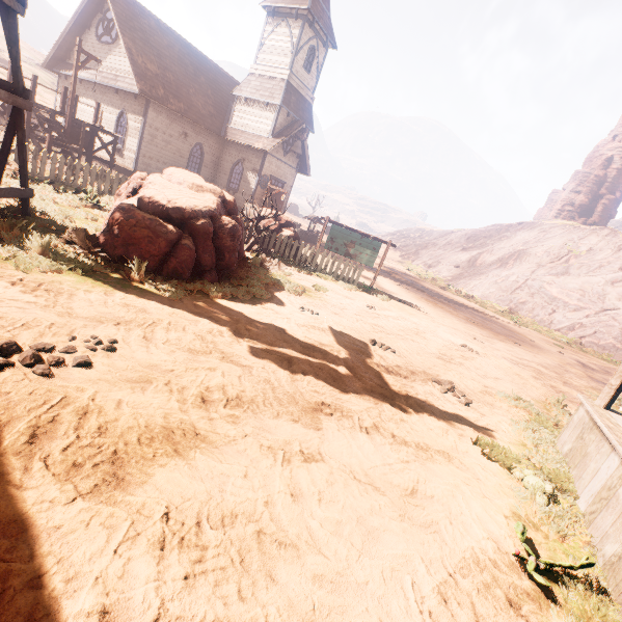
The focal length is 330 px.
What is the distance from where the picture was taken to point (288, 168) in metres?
25.2

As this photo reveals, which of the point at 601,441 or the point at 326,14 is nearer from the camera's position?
the point at 601,441

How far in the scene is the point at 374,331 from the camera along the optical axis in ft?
28.3

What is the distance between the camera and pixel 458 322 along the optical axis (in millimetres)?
15660

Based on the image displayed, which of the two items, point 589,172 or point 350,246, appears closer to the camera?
point 350,246

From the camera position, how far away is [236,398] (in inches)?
147

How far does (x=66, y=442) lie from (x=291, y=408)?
2173 mm

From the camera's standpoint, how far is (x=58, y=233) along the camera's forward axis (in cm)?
708

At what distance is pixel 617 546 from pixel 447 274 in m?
48.2

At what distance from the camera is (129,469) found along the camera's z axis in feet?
8.12

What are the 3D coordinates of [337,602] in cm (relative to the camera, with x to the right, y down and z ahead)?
(17, 185, 207)

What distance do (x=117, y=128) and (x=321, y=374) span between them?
2312cm

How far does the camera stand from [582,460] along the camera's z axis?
4.59 metres

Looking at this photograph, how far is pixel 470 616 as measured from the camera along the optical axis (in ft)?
7.42

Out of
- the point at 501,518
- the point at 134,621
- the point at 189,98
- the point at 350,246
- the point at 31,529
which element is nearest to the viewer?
the point at 134,621

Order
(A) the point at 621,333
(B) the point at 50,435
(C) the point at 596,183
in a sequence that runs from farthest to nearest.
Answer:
(C) the point at 596,183, (A) the point at 621,333, (B) the point at 50,435

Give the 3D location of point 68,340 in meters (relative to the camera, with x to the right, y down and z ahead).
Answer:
(-2.66, 0.32, 3.68)

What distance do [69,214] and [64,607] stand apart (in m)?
9.12

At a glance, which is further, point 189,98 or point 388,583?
point 189,98

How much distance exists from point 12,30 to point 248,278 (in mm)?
6043

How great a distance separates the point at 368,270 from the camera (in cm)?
2404

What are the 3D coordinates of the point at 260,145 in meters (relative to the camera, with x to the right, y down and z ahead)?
(-3.32, -10.80, 22.01)

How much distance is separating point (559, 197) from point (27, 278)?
258ft
